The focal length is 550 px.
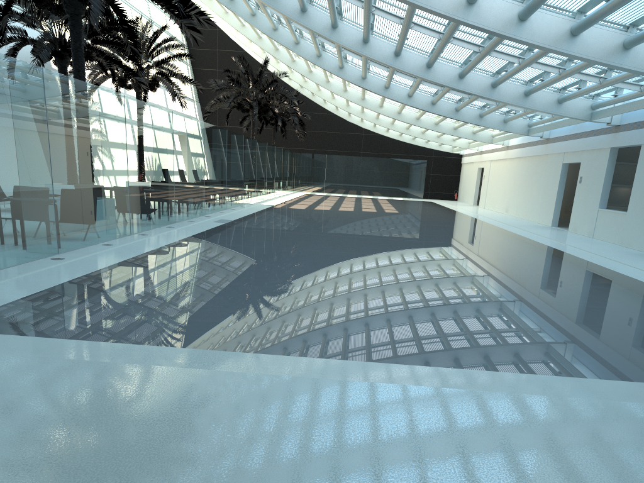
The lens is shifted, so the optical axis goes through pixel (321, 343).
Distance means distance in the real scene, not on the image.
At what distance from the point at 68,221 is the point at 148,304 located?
12.3 ft

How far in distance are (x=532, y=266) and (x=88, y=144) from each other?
327 inches

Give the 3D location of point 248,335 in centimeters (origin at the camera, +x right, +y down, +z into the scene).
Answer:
(-70, -8, 516)

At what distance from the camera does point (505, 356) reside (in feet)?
16.4

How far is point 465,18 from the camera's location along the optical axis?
9718mm

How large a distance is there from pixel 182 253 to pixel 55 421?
6892 mm

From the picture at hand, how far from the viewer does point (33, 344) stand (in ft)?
14.9

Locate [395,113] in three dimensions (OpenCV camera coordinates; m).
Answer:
(3.62, -11.35, 27.06)

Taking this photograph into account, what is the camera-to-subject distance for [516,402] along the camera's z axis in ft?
12.6

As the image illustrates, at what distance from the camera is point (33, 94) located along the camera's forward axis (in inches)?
299

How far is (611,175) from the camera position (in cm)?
1627

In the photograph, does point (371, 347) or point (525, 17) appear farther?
point (525, 17)

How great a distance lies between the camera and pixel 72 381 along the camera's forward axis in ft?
12.3

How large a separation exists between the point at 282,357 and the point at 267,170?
24.5m

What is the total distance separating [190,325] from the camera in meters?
5.37

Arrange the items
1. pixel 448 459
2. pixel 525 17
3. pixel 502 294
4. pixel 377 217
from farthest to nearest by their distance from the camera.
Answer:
pixel 377 217
pixel 525 17
pixel 502 294
pixel 448 459

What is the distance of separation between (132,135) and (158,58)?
25.0 meters

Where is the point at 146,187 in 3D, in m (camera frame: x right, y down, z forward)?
(-3.81, -3.40, 11.93)

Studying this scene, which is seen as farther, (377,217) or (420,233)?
(377,217)

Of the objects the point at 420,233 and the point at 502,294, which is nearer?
the point at 502,294

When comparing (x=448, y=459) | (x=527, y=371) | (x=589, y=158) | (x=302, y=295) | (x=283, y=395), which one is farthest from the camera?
(x=589, y=158)

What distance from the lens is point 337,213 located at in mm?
21338

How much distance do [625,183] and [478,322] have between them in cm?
1500
